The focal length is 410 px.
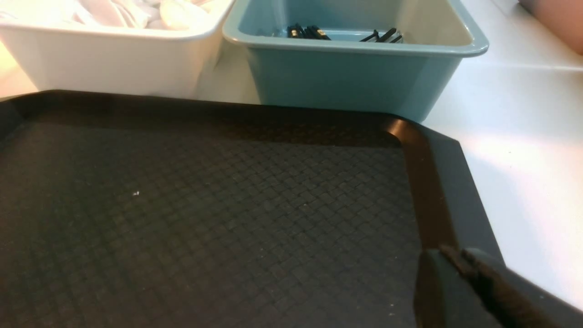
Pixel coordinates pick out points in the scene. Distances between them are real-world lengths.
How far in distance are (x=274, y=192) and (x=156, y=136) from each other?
0.139 metres

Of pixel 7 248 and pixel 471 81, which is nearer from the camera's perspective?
pixel 7 248

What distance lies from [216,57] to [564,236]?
40.2cm

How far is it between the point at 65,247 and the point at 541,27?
2.397 ft

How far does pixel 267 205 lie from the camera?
1.087 feet

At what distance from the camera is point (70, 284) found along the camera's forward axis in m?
0.269

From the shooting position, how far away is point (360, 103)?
0.410 m

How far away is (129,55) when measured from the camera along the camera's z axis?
1.253ft

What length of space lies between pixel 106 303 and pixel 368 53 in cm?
27.5

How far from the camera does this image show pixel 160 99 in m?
0.424

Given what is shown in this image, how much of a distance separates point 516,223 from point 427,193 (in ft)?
0.244

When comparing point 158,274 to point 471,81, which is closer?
point 158,274

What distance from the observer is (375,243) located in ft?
0.995

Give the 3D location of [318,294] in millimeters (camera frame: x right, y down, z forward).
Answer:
(12, 80, 268)

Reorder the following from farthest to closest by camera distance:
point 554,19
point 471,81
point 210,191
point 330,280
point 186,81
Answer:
1. point 554,19
2. point 471,81
3. point 186,81
4. point 210,191
5. point 330,280

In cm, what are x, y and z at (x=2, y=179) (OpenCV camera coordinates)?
(-24.9, 0.6, 34.5)

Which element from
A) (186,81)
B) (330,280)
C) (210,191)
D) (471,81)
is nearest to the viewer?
(330,280)

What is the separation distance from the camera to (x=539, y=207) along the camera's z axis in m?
0.345

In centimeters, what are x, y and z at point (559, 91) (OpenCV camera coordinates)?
(31.3, -9.7, 50.1)

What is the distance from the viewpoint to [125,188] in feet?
1.118

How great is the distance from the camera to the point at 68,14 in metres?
0.463

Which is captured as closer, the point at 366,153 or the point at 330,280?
the point at 330,280

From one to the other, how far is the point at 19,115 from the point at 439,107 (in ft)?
1.432
